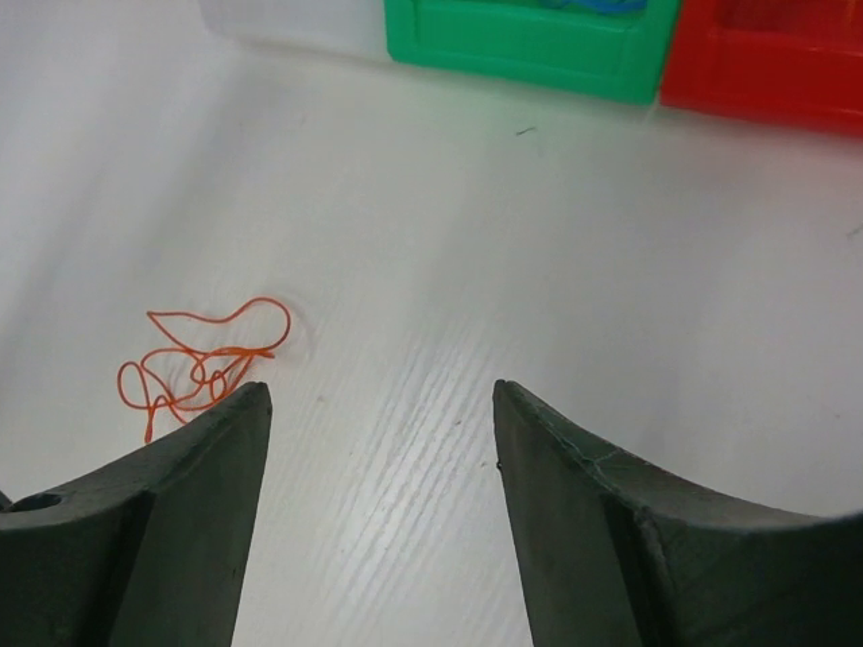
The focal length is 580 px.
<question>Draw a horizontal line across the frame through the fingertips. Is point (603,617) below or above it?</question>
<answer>below</answer>
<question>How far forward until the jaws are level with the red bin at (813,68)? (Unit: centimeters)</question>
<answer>10.4 centimeters</answer>
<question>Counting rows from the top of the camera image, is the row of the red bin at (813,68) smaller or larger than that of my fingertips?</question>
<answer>smaller</answer>
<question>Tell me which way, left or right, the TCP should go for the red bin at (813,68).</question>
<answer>right</answer>
